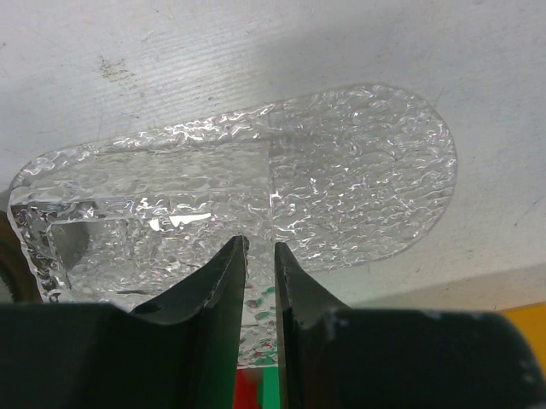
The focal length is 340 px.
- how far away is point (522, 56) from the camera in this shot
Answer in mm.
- 186 millimeters
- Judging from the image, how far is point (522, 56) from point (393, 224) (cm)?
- 11.9 centimeters
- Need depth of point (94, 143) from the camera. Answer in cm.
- 20.3 centimeters
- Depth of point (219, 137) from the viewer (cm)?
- 20.1 centimeters
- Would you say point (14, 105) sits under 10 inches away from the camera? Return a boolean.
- true
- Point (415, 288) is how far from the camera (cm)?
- 24.3 centimeters
